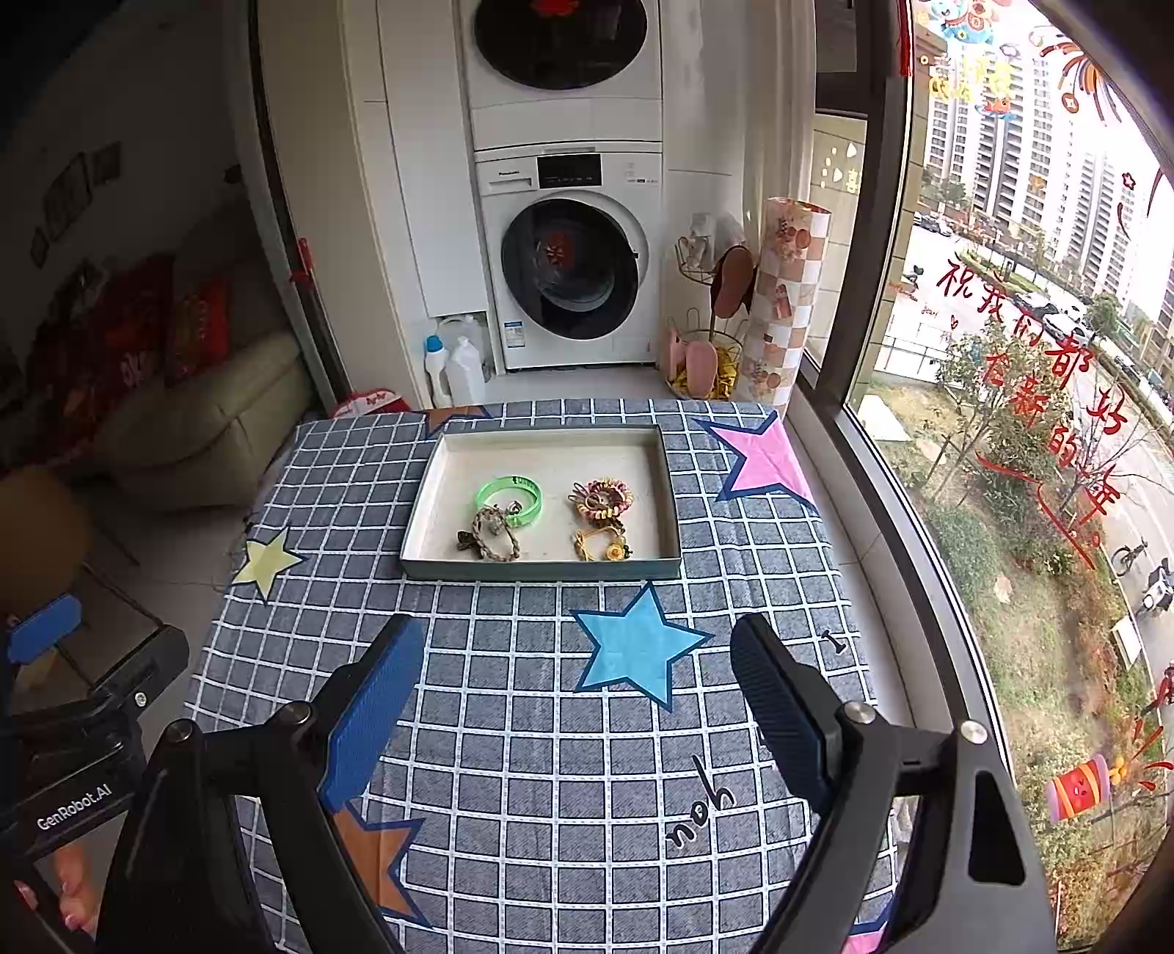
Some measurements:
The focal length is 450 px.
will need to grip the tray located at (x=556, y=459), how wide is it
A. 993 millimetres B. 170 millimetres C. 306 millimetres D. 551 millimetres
C
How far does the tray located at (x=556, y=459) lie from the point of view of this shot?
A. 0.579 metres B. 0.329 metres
A
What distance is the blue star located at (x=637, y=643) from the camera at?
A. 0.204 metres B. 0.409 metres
B
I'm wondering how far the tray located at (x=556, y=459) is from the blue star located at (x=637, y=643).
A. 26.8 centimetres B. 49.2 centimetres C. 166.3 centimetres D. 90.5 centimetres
A
